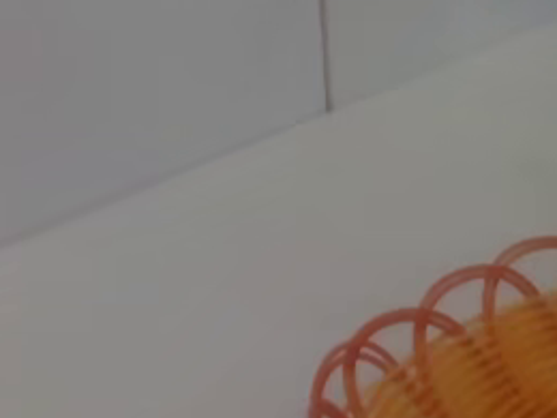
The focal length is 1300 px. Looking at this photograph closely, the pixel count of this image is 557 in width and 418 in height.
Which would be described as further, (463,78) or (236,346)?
(463,78)

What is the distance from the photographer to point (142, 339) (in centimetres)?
51.8

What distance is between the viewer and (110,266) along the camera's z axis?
0.585 m

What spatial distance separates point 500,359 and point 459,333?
16 millimetres

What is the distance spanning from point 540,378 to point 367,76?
40.7 centimetres

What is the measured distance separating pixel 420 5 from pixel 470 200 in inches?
8.51

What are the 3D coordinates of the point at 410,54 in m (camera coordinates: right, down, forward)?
(0.081, -0.096, 0.806)

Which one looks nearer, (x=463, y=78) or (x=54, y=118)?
(x=54, y=118)

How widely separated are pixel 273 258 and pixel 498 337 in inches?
7.91

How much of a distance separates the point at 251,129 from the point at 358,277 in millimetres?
180

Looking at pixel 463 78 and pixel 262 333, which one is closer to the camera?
pixel 262 333

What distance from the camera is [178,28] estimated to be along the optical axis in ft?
2.134

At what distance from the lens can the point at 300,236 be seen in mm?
599

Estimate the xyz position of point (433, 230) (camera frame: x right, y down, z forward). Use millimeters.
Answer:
(71, 10, 595)

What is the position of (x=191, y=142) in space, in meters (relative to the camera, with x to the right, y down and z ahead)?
(-0.044, -0.034, 0.679)

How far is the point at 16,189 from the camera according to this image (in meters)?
0.601

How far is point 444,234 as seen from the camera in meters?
0.589

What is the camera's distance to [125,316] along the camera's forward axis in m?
0.538

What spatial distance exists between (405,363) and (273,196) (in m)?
0.290

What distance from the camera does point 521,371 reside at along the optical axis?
0.391 meters

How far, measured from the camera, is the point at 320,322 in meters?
0.518

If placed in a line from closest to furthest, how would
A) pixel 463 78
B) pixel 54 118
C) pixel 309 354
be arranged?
1. pixel 309 354
2. pixel 54 118
3. pixel 463 78

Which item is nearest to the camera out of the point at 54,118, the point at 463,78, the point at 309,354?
the point at 309,354
